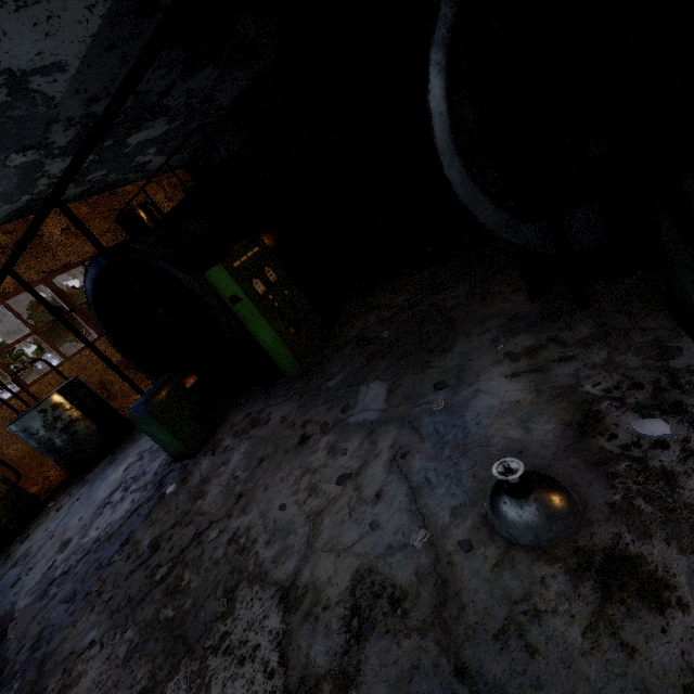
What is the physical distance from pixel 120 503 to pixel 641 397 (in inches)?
315

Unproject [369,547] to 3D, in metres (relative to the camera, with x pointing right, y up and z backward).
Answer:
(0.19, -1.68, -2.91)

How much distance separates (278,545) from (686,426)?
11.5 feet

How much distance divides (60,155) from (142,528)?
10090 millimetres

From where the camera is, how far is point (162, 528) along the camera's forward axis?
197 inches

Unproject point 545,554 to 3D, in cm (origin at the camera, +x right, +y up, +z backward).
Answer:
(125, -130, -218)

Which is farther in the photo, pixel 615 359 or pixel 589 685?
pixel 615 359

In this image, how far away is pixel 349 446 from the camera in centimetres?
411

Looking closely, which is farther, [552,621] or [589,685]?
[552,621]

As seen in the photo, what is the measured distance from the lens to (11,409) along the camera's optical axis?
9.63 metres

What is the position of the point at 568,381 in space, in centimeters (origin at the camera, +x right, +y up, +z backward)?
(199, -31, -311)

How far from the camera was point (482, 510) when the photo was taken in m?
2.63

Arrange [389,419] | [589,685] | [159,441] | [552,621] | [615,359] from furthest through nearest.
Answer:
[159,441] > [389,419] > [615,359] > [552,621] > [589,685]

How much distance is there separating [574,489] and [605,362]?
1.29 meters

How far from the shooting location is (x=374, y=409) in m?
4.41

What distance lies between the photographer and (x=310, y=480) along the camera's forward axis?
158 inches

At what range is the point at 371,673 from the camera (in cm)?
219

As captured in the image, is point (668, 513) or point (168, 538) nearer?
point (668, 513)

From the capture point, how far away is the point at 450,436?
337cm

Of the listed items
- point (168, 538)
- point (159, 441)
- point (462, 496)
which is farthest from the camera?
point (159, 441)

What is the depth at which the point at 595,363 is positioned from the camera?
10.2ft

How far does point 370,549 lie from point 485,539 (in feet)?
3.13

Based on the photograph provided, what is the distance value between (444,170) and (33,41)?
737 centimetres
